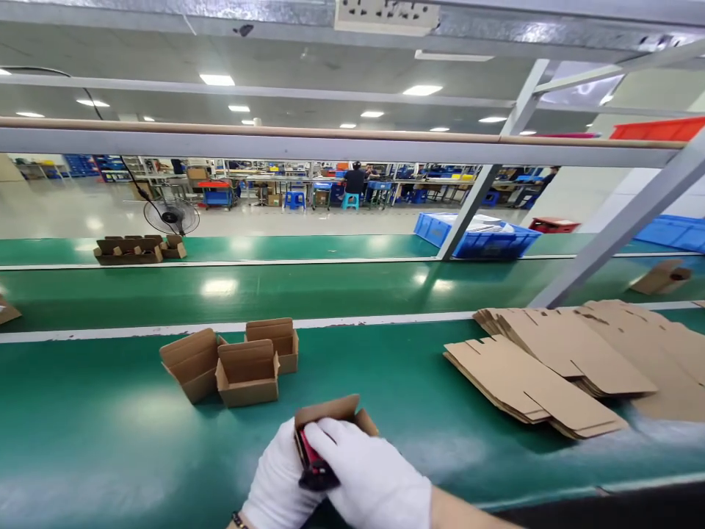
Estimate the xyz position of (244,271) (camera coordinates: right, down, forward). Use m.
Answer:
(-0.481, 0.039, 0.966)

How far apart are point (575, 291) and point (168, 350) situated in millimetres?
1103

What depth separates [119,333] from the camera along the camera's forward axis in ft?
1.533

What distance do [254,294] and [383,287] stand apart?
0.628 meters

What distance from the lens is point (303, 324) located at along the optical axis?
0.612 meters

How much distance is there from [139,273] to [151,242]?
183 mm

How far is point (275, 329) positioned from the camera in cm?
43.3

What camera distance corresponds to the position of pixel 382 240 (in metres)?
5.418

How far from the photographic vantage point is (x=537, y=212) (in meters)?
3.869

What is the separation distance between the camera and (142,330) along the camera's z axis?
490 millimetres

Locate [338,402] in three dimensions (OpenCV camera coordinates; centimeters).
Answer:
(-2.0, 24.4, 31.1)

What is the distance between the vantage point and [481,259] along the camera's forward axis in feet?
4.396

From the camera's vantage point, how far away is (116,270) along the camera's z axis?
74.2 cm

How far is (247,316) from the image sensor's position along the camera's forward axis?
1.120 m

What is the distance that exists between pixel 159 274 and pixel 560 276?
1366 millimetres

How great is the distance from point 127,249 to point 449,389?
1188mm

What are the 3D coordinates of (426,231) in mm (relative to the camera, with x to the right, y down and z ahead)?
(409, -254, 1492)
